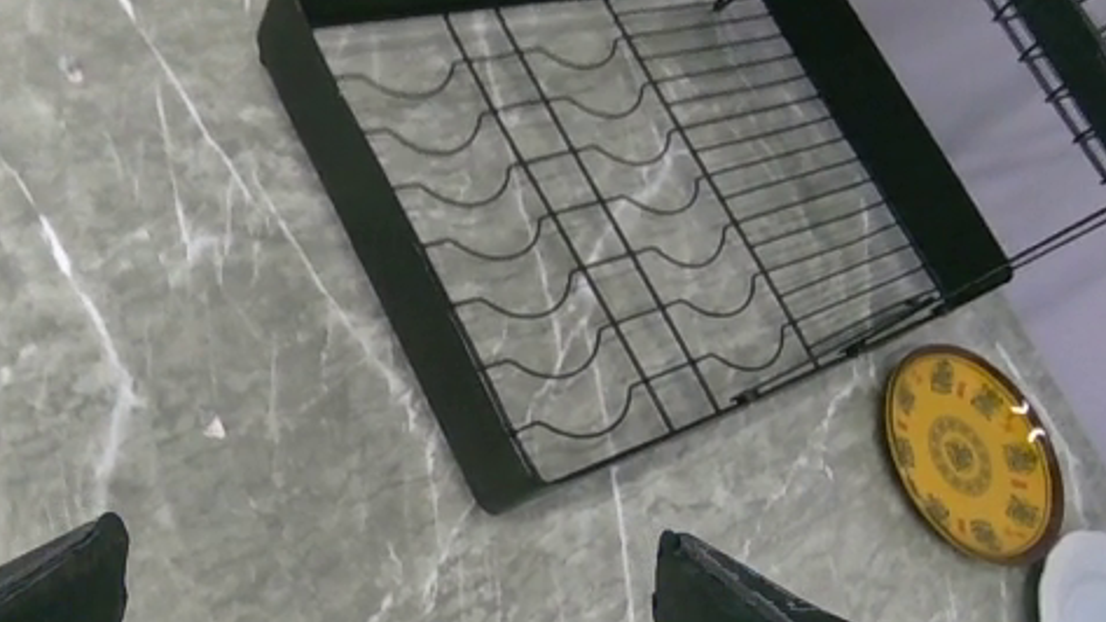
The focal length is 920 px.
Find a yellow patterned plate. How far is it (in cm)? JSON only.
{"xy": [971, 450], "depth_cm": 60.3}
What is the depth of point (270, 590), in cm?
40.2
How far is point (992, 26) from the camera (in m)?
0.670
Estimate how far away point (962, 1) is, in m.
0.681
